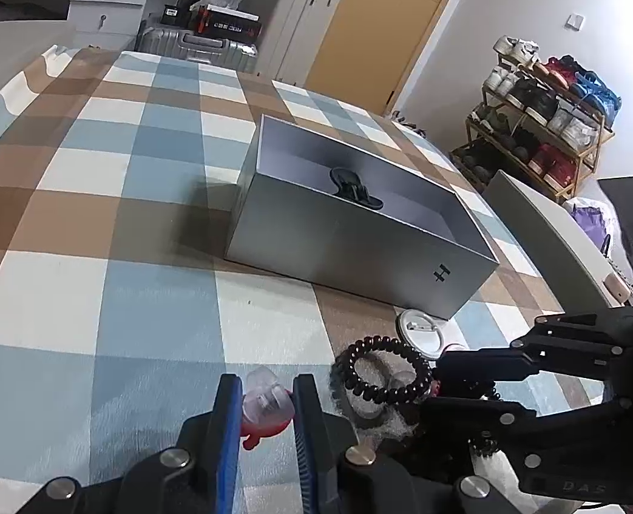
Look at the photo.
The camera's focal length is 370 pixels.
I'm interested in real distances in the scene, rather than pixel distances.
[INFO] est. distance pixel (318, 0) to pixel (154, 72): 135 cm.
[INFO] the shoe rack range from camera: 136 cm.
